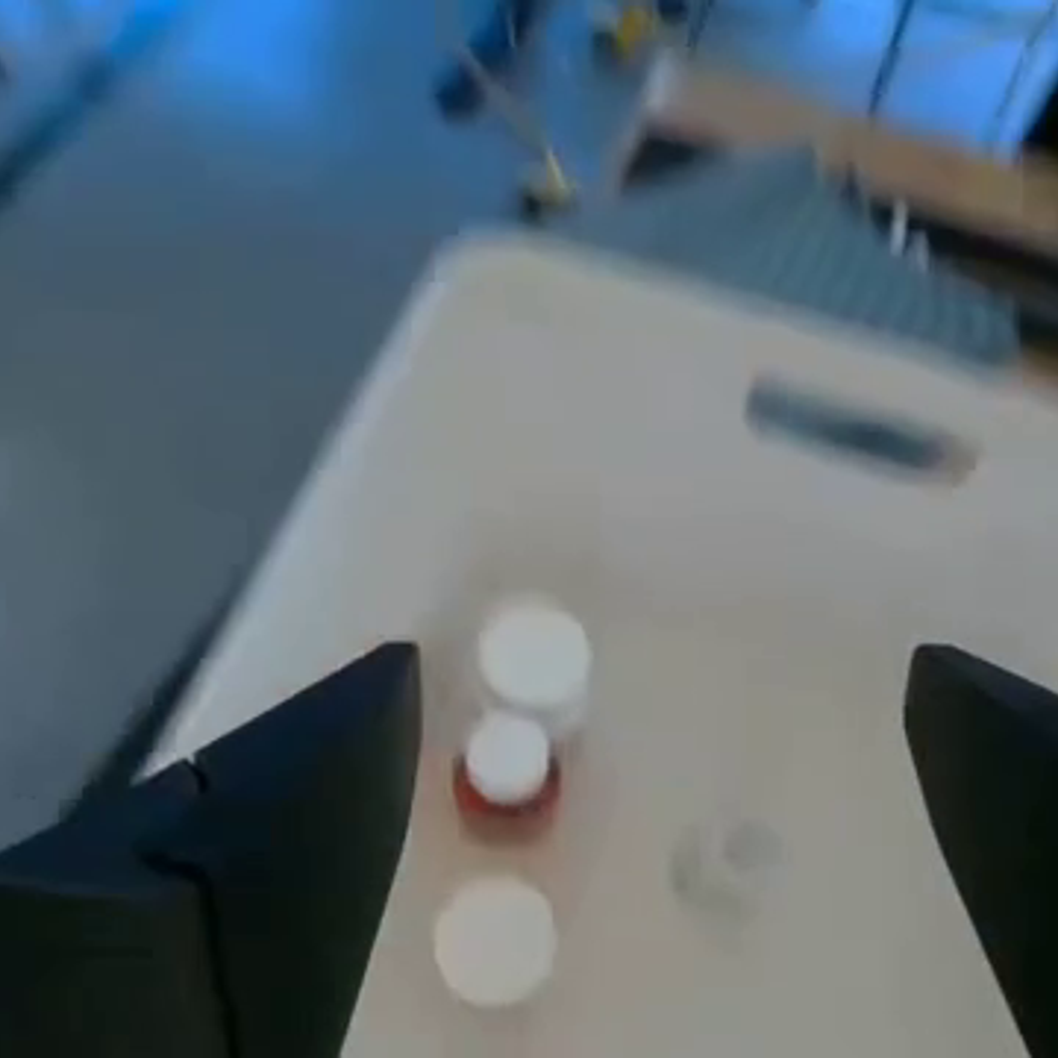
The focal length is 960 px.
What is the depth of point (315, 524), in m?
0.264
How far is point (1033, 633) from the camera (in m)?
0.373
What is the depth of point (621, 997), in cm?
39.5
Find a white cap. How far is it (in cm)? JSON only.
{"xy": [498, 936], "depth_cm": 34.9}
